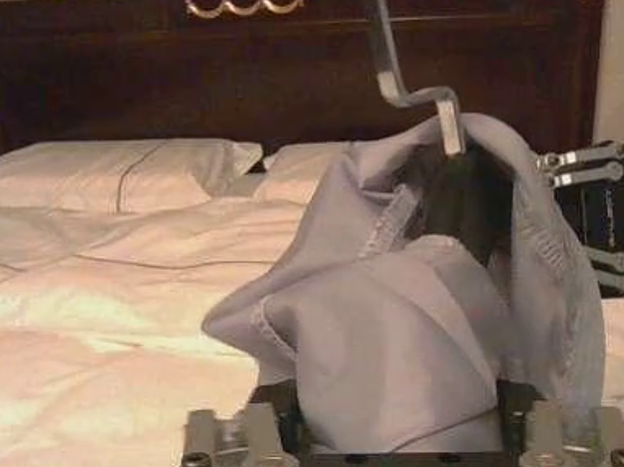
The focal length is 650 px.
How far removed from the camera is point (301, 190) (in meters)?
1.50

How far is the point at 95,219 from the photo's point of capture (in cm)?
143.0

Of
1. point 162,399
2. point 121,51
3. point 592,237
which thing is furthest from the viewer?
point 121,51

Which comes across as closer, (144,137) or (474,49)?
(474,49)

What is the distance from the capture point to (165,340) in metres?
0.99

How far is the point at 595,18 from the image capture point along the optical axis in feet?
5.33

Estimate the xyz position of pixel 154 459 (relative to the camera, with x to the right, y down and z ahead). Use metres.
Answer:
(-0.184, 0.266, 0.761)

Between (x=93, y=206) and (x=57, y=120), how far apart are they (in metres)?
0.58

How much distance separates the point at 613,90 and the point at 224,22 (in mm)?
1107

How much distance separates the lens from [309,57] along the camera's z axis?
185.5 cm

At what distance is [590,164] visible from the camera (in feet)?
1.18

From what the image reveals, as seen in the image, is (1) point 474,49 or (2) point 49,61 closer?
(1) point 474,49

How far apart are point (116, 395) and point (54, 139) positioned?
1508mm

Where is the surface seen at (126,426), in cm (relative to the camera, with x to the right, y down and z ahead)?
(-23.1, 24.3, 81.6)

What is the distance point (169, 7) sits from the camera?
6.211 ft

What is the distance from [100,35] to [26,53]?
0.876 ft

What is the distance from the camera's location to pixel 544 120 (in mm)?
1756
